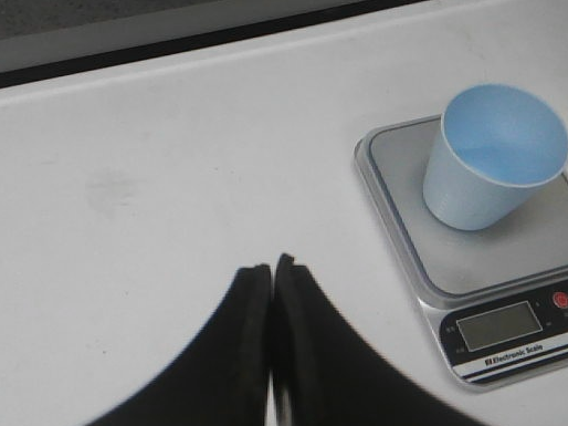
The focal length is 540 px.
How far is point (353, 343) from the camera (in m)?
0.085
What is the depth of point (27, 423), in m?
0.343
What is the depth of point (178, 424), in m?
0.062
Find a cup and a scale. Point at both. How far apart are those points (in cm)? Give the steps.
Cup: pixel (500, 146), depth ≈ 36.3 cm
Scale: pixel (522, 294), depth ≈ 37.8 cm
Offset across the image ≈ 10.4 cm
Depth offset = 37.8 - 36.3 = 1.5 cm
Total distance = √(offset across the image² + depth offset²) = √(10.4² + 1.5²) = 10.5 cm
